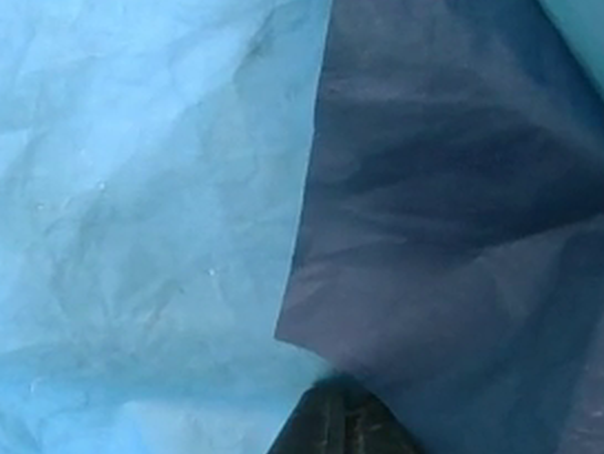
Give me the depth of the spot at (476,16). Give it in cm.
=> about 12.3cm
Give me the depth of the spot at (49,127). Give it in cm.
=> about 14.9cm
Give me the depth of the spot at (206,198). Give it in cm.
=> about 14.3cm
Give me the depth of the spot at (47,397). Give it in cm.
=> about 15.8cm
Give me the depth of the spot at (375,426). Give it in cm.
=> about 12.1cm
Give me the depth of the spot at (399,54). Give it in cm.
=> about 12.3cm
